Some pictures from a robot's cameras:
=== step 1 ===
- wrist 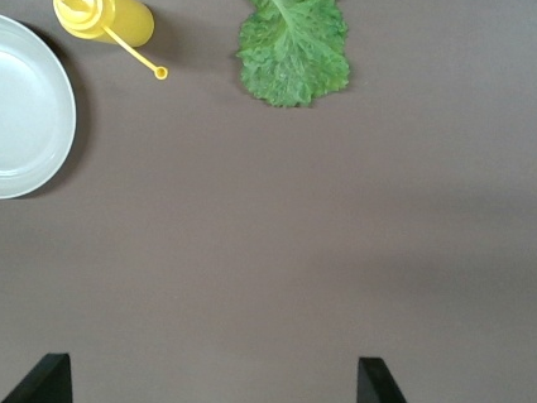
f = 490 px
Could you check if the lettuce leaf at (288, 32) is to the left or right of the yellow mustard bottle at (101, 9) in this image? right
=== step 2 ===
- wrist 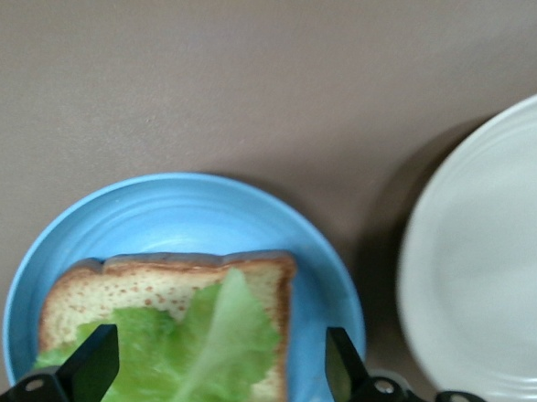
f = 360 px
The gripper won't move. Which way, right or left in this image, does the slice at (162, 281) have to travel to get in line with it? right
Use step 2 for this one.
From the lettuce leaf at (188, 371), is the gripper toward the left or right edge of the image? right
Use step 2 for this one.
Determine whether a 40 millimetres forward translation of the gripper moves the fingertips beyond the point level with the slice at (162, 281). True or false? true
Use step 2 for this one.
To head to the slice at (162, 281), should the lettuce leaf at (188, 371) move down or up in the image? up
